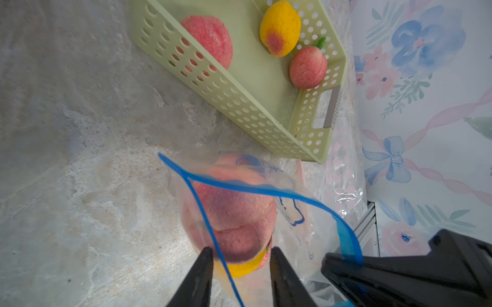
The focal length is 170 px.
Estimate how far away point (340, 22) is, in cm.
47.6
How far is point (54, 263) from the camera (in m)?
0.150
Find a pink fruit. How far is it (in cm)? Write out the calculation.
Location: (310, 63)
Opposite edges: (290, 64), (327, 62)
Span in the image = √((327 - 290)² + (64 - 62)²) = 37 px
Physical span ≈ 6.3 cm
Distance = focal length · physical span / span in the image = 170 · 6.3 / 37 = 28.9 cm
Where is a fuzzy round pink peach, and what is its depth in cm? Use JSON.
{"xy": [205, 28], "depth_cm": 17.2}
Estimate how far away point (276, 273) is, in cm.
7.9
